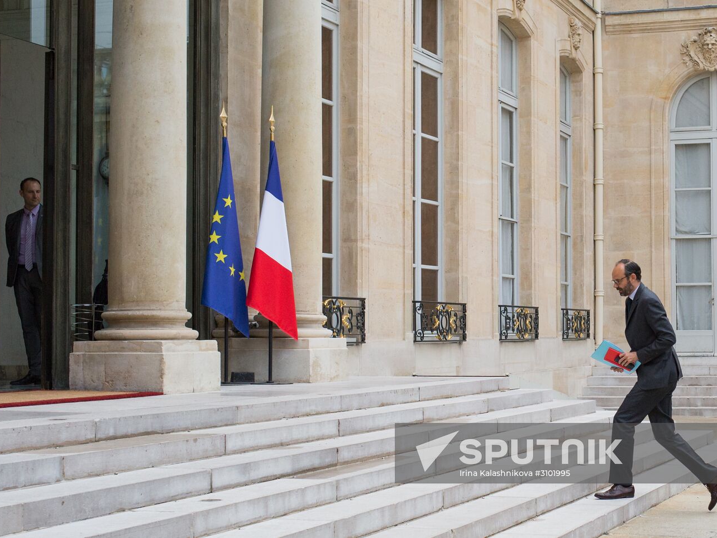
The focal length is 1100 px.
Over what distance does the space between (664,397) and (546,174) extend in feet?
29.9

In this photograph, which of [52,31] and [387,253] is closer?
[52,31]

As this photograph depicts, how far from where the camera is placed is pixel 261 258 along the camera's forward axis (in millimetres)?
8146

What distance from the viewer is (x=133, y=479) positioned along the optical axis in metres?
4.76

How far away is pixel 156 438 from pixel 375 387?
2877 millimetres

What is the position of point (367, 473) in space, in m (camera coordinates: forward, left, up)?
(5.83, -0.05, -1.08)

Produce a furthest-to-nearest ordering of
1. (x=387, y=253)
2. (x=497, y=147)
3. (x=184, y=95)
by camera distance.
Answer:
(x=497, y=147) > (x=387, y=253) > (x=184, y=95)

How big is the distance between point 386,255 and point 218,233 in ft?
10.8

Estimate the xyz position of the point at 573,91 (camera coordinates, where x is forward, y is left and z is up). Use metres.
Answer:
(16.98, -3.32, 2.74)

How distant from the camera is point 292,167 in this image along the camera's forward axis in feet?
29.0

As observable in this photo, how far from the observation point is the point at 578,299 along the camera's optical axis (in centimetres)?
1679

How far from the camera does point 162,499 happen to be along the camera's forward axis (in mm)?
4780

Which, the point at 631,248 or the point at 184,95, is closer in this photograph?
the point at 184,95

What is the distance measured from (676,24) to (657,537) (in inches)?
491

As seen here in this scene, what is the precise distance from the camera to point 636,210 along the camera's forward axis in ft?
56.2

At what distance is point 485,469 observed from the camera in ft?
22.1

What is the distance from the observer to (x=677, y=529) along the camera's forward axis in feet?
21.1

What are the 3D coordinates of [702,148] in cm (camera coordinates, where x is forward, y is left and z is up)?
(1707, -534, 187)

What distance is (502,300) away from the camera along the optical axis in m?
14.2

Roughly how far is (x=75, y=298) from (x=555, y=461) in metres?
3.57

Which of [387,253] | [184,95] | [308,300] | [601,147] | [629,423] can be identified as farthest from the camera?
[601,147]

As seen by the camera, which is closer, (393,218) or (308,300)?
(308,300)

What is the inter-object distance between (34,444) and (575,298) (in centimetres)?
1274
